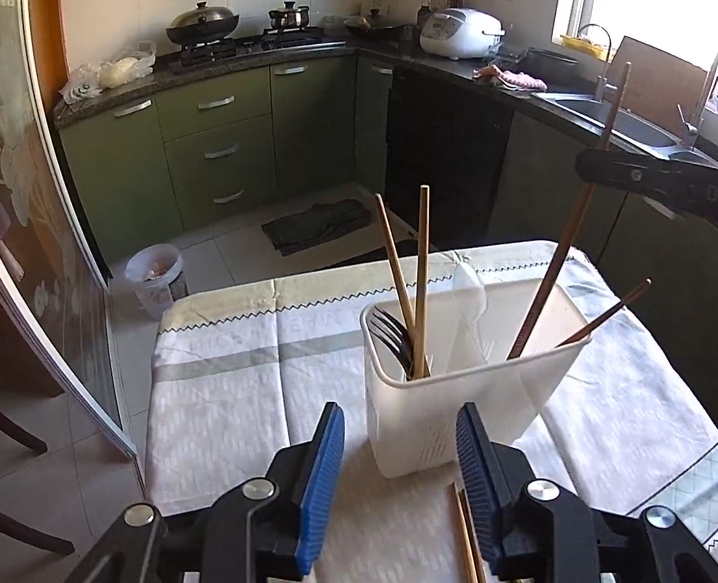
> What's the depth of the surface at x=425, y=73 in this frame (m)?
~1.2 m.
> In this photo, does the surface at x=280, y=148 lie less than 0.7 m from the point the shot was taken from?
No.
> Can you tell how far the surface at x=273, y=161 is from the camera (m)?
~1.7 m.
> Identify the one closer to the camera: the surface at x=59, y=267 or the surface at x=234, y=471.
The surface at x=234, y=471.
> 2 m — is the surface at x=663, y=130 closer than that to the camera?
Yes.
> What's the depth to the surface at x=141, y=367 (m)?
~1.3 m.
